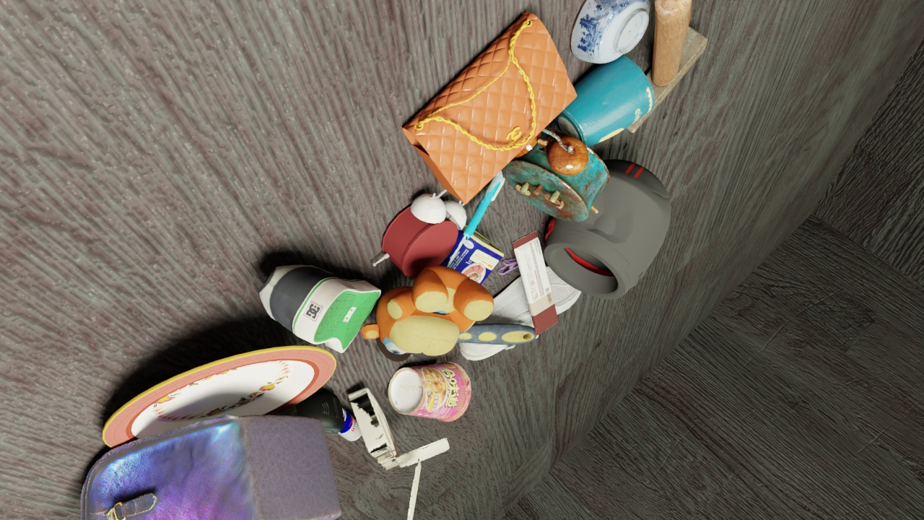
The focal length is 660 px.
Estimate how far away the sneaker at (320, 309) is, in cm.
70.3
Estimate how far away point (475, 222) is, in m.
0.799
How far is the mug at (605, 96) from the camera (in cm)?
84.3
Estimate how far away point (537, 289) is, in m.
1.038
